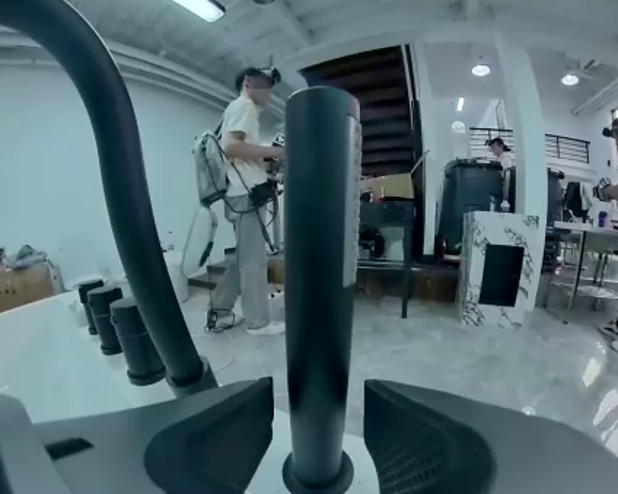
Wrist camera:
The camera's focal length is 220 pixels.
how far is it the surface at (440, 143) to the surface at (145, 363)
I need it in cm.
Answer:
Straight line: 364.5 cm.
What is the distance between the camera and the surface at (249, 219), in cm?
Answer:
Estimated at 129.8 cm.
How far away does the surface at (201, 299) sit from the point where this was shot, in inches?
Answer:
Around 91.7 in.
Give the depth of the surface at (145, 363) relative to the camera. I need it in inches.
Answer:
Its depth is about 7.2 in.
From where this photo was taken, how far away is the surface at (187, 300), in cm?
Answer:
About 230.9 cm from the camera.
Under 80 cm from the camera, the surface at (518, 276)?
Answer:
no
